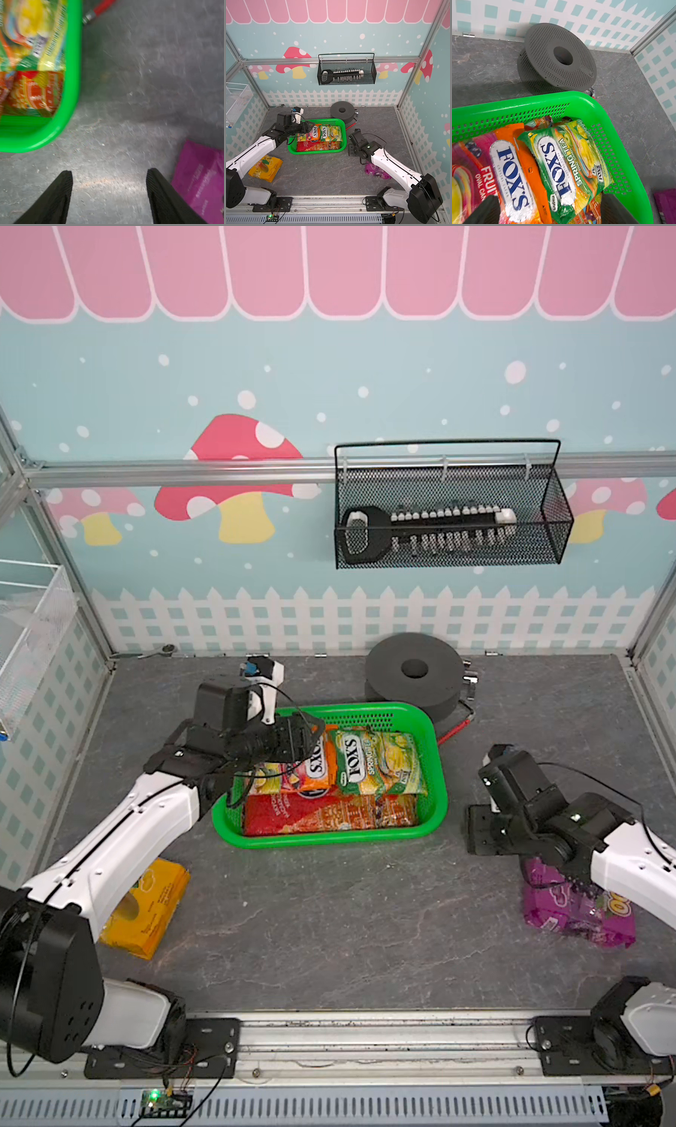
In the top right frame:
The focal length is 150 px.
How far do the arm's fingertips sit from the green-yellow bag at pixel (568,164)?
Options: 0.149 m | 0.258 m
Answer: 0.149 m
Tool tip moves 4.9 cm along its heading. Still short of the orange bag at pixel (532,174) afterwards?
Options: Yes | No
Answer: Yes
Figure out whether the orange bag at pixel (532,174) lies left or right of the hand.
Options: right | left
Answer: left
